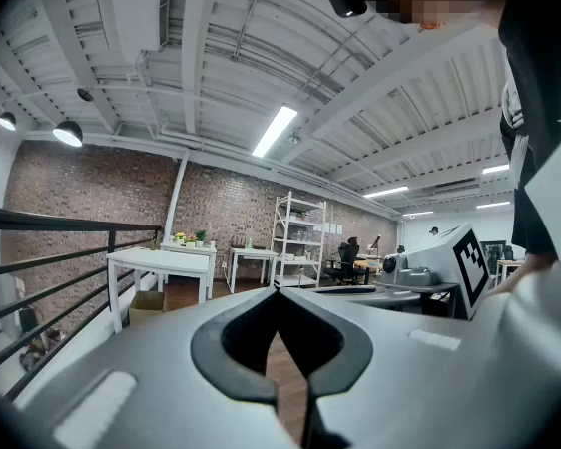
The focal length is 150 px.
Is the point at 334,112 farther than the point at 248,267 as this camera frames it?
No

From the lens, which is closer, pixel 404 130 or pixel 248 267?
pixel 404 130

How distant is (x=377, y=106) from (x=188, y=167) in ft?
10.750

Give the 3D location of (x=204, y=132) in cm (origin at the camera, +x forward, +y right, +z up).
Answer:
(234.5, -142.5, 173.1)

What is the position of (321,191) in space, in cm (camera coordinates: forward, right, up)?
(383.9, 109.4, 87.8)

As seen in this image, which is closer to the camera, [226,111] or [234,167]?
[226,111]

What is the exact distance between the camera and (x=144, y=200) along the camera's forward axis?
2122mm

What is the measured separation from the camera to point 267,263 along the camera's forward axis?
3126mm

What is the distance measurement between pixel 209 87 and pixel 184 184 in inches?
67.42

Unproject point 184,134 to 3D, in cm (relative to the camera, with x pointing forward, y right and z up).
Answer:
(199.8, -160.1, 150.4)

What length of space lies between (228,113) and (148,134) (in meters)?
1.744

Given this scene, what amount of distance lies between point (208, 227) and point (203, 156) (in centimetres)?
142.1

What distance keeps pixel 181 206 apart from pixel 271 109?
2245 millimetres

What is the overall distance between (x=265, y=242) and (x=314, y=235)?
4.085ft

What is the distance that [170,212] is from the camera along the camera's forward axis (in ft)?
7.398

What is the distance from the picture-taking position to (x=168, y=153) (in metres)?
2.273

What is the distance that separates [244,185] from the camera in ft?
9.765

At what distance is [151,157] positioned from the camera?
2137 mm

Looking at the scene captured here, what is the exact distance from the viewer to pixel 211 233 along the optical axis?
2692 millimetres

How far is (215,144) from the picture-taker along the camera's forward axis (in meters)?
2.263

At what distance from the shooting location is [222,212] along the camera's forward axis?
278.4 centimetres
